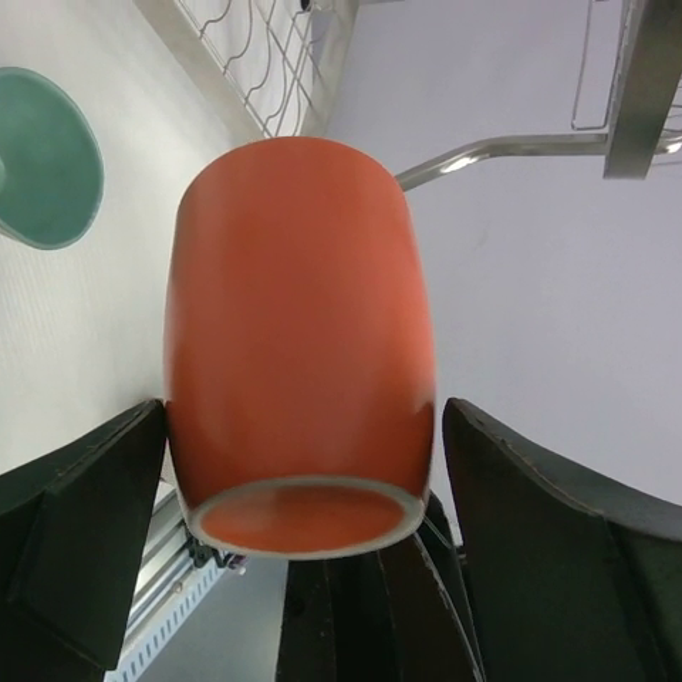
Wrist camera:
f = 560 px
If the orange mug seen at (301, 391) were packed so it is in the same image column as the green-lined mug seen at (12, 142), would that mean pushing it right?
no
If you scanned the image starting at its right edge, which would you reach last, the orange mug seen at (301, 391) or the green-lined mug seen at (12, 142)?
the green-lined mug
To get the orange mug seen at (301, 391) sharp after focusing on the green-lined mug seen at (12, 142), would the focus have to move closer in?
yes
